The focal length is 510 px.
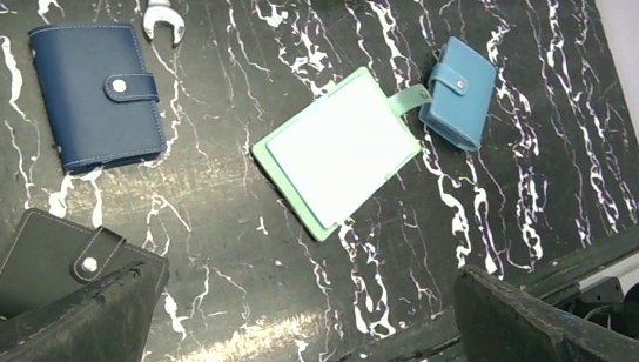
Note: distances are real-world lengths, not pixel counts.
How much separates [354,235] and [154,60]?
0.232m

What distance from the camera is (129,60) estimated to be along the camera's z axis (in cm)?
39.2

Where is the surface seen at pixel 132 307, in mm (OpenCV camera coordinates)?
(-49, 33, 130)

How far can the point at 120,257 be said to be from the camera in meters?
0.359

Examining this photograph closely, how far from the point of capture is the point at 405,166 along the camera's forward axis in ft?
1.721

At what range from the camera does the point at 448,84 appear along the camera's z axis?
54.3 centimetres

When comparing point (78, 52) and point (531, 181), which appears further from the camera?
point (531, 181)

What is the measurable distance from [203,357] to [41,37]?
0.874ft

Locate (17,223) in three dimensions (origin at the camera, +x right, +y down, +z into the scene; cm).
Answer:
(-21.2, 3.0, 34.8)

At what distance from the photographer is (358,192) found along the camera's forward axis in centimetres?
47.9

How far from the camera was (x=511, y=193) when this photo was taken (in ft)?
1.942

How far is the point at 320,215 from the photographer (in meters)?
0.455

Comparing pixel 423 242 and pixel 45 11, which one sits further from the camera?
pixel 423 242

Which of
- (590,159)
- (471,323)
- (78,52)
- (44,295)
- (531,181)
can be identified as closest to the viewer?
(471,323)

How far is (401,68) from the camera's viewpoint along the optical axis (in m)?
0.547

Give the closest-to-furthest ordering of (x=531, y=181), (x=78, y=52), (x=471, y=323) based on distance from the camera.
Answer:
(x=471, y=323) → (x=78, y=52) → (x=531, y=181)

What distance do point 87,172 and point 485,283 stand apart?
33.3cm

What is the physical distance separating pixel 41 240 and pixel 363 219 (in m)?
0.274

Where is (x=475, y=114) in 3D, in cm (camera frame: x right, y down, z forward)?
(16.8, -7.1, 55.5)

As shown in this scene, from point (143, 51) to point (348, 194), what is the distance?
0.702 ft

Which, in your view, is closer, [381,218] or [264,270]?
[264,270]

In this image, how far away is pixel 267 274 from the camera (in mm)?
429

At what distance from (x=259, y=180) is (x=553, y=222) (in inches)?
15.08
